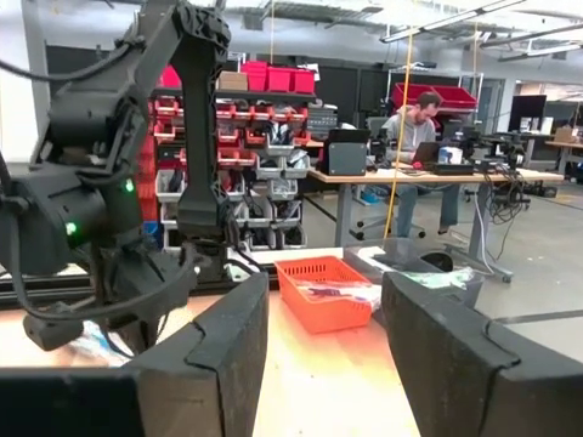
Find the distance between pixel (20, 312) and the camera.
Options: 0.56 m | 0.35 m
0.56 m

Would pixel (462, 152) be more than 1 m from the camera in this shot?
Options: No | Yes
Yes

What distance is pixel (333, 21) from the camera at?
Options: 2.40 m | 1.66 m | 5.01 m | 3.46 m
5.01 m

how far pixel (333, 21) from pixel (407, 138)
Options: 1.72 m | 2.92 m
2.92 m

I'd like the distance from the camera to pixel (487, 64).
Options: 10.46 m | 40.98 m | 5.29 m | 20.71 m
5.29 m

